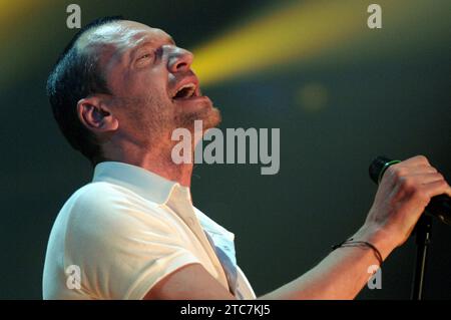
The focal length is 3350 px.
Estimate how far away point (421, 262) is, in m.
4.431
